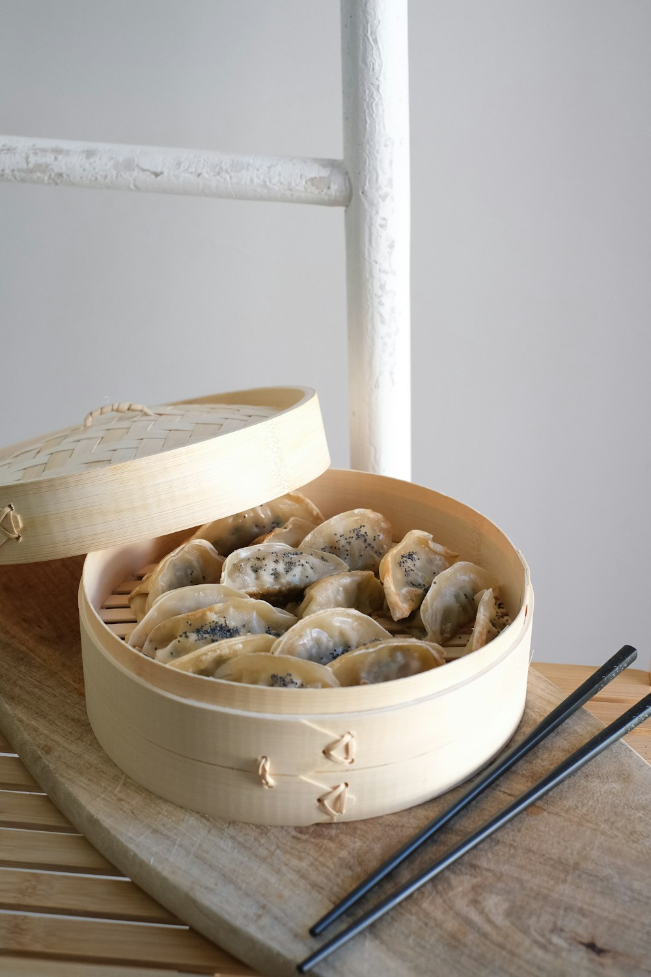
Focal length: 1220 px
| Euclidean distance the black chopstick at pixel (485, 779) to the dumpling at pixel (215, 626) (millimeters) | 147 |
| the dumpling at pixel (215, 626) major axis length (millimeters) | 74 |
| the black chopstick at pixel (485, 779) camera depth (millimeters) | 555 |
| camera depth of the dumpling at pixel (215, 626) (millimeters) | 593 |
